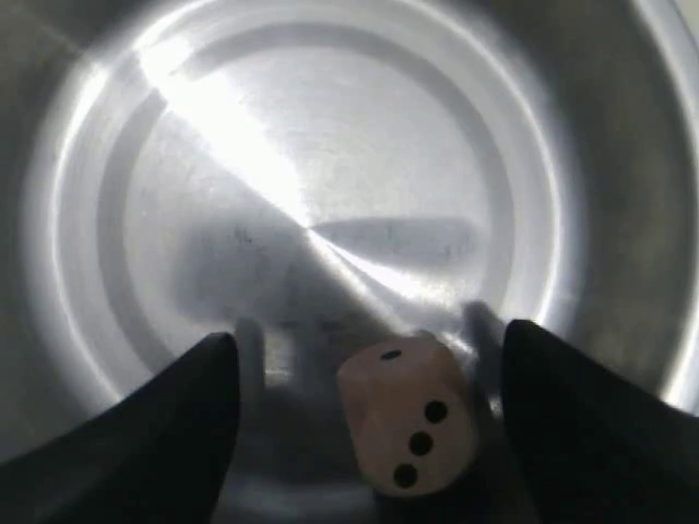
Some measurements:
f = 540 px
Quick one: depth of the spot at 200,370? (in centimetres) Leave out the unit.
9.7
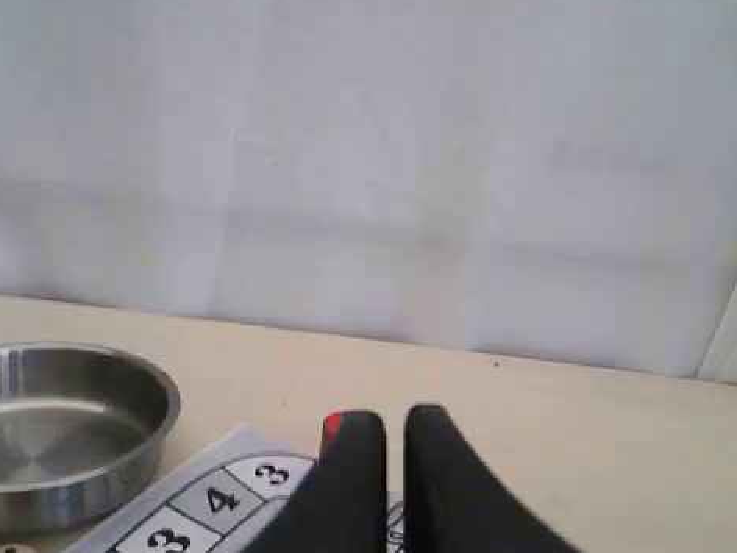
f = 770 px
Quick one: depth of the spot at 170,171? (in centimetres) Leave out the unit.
68.0
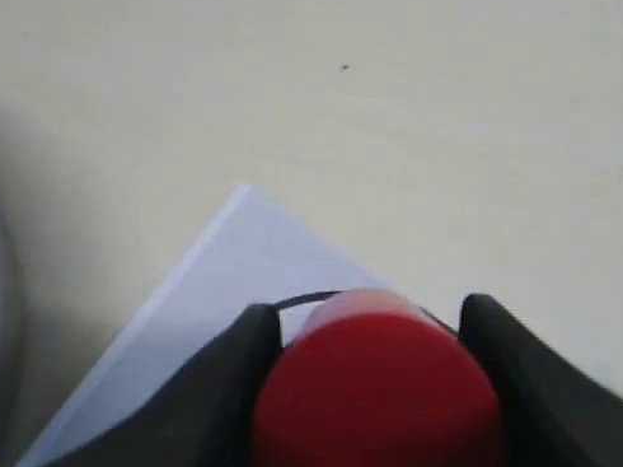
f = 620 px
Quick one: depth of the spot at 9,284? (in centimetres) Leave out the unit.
15.6
